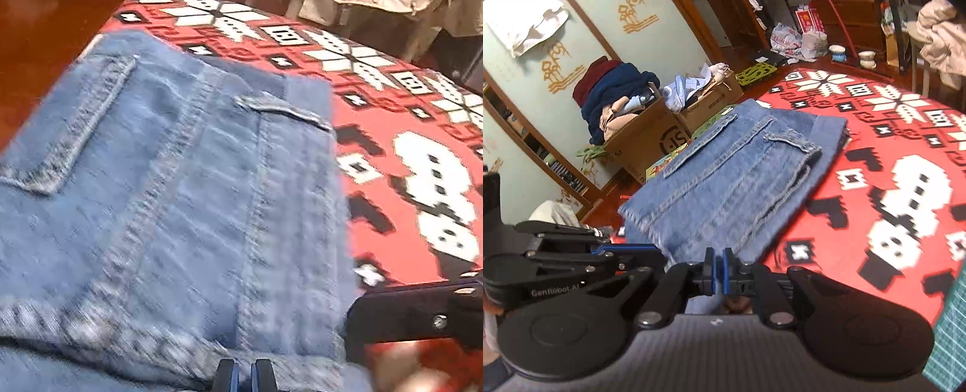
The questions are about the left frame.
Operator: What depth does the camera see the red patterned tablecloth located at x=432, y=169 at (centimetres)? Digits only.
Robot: 35.6
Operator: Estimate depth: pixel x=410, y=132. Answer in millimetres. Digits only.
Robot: 383
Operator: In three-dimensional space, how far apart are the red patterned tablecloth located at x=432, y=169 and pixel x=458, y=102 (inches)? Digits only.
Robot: 5.8
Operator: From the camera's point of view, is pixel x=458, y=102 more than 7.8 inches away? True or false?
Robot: true
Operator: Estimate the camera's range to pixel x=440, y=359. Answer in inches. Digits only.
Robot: 9.3
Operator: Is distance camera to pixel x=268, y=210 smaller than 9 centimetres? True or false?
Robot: false
